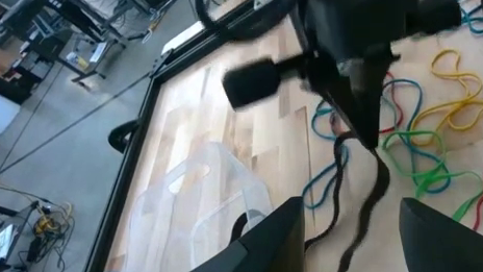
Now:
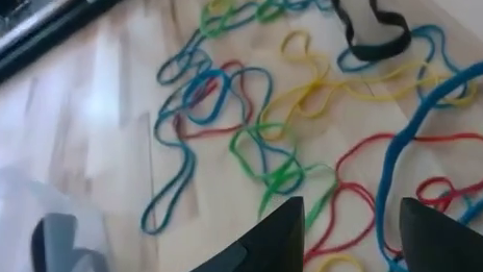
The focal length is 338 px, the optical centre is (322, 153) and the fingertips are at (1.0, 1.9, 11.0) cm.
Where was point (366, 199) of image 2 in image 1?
out of view
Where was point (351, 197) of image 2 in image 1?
out of view
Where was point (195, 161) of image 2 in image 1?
[349, 154]
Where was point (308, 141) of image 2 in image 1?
[456, 150]
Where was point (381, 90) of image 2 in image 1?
out of view
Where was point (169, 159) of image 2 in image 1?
[325, 150]
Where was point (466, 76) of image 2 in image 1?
out of view
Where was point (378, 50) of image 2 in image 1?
out of view
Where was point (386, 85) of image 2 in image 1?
out of view
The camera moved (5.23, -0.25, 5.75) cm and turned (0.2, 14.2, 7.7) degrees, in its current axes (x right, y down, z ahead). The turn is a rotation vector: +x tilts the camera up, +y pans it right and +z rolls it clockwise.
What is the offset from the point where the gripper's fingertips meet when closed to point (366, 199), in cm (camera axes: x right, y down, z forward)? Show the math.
Same point in image 1: out of view, so can't triangulate
Estimated depth ≈ 21.9 cm
Right of the camera = (x - centre x) · depth / focal length = (366 - 322) · 21.9 / 338 = 2.9 cm
Down from the camera = (y - centre y) · depth / focal length = (199 - 153) · 21.9 / 338 = 3.0 cm
Offset = (right, down, depth) - fingertips = (2.9, 3.0, 21.9) - (1.0, 1.9, 11.0) = (1.9, 1.1, 10.9) cm
Would closing now pinch that exact spot? no
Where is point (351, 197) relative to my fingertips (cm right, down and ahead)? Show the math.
Same point in image 1: out of view, so can't triangulate
Estimated depth ≈ 22.5 cm
Right of the camera = (x - centre x) · depth / focal length = (351 - 322) · 22.5 / 338 = 1.9 cm
Down from the camera = (y - centre y) · depth / focal length = (197 - 153) · 22.5 / 338 = 2.9 cm
Offset = (right, down, depth) - fingertips = (1.9, 2.9, 22.5) - (1.0, 1.9, 11.0) = (0.9, 1.0, 11.5) cm
Would closing now pinch that exact spot? no
